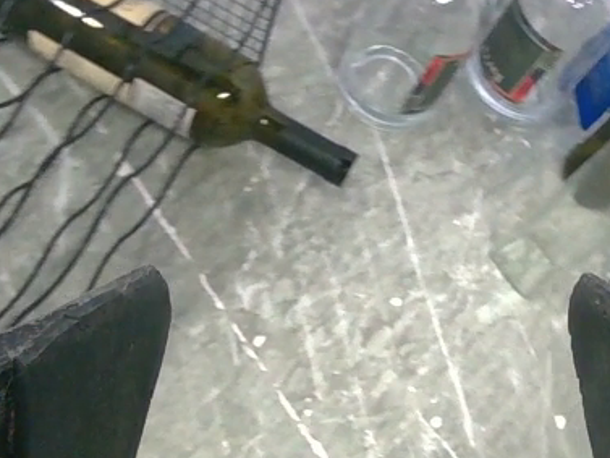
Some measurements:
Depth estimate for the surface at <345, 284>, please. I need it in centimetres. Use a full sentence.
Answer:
From the lens, the surface at <345, 284> is about 54.2 centimetres away.
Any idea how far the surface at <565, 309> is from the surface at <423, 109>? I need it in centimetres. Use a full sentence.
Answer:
A string stretched from the surface at <565, 309> to the surface at <423, 109> would measure 21.2 centimetres.
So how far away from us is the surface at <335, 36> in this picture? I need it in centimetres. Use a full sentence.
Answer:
Along the camera's viewing axis, the surface at <335, 36> is 65.2 centimetres out.
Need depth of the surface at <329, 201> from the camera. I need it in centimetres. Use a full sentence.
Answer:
The distance from the camera to the surface at <329, 201> is 57.1 centimetres.
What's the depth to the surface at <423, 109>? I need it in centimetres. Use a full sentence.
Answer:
The distance from the camera to the surface at <423, 109> is 59.0 centimetres.
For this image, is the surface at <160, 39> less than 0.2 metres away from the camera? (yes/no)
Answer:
No.
